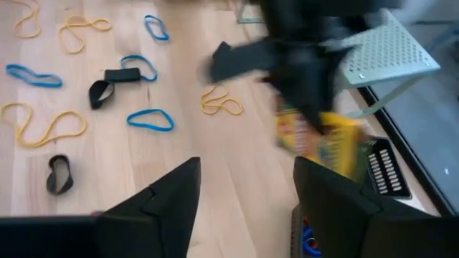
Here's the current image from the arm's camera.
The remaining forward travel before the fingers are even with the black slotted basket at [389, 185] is 10.0 in.
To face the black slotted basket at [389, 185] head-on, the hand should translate 10.8 in right and 7.2 in down.
